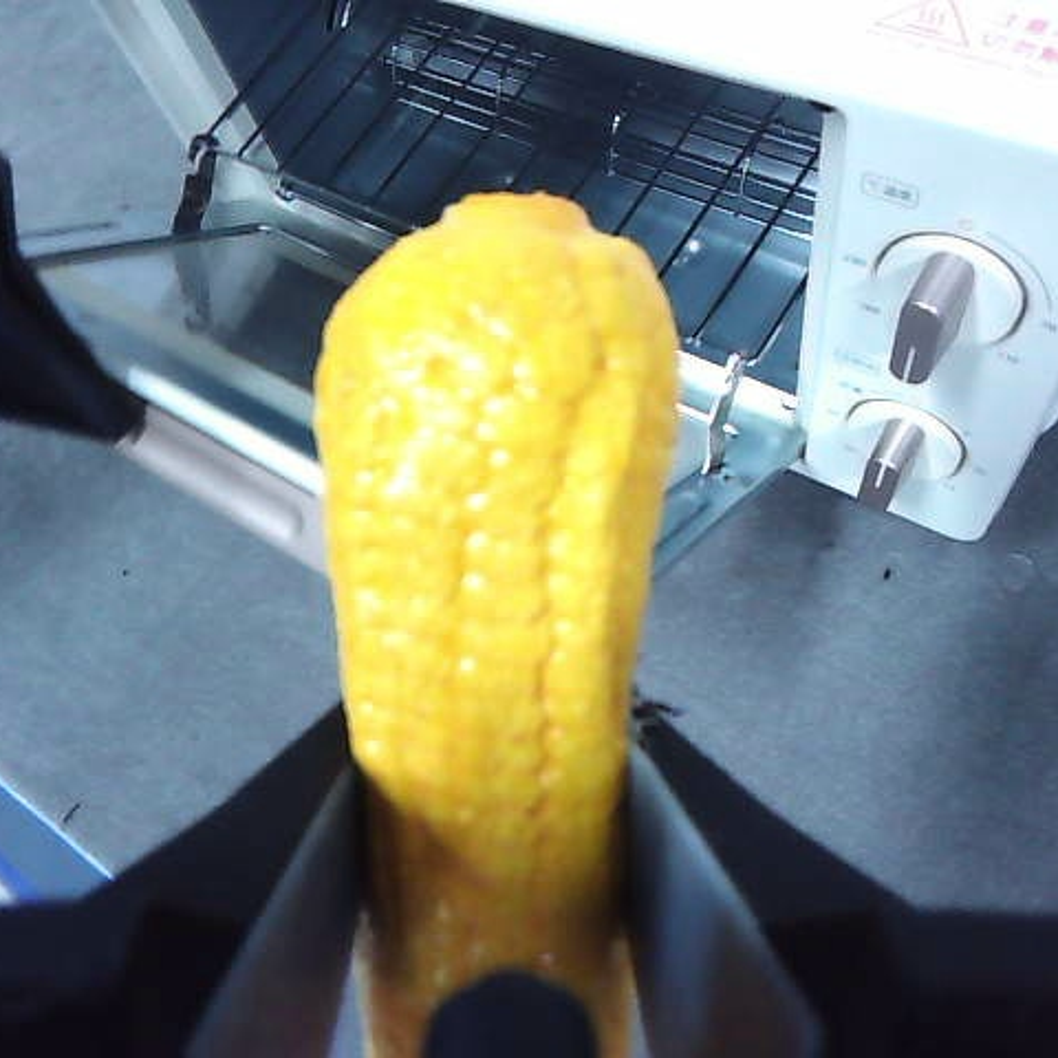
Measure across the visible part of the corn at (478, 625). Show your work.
True size ≈ 3.0 cm
Edge pixels: (338, 625), (640, 625)
Size in the image = 640 − 338 = 302 px
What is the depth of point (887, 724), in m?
0.353
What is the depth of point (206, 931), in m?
0.071
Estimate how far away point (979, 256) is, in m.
0.232
